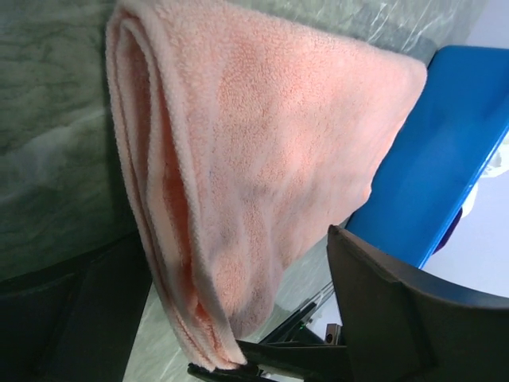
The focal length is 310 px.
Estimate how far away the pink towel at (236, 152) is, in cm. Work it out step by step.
Real size: about 14.2 cm
Endpoints: (180, 343), (276, 18)
Apparent size = sqrt((276 - 180)^2 + (343 - 18)^2) = 339 px
Distance from the camera = focal length * real size / apparent size = 310 * 14.2 / 339 = 13.0 cm
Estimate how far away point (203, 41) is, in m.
0.095
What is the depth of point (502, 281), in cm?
63.3
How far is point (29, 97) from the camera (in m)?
0.085
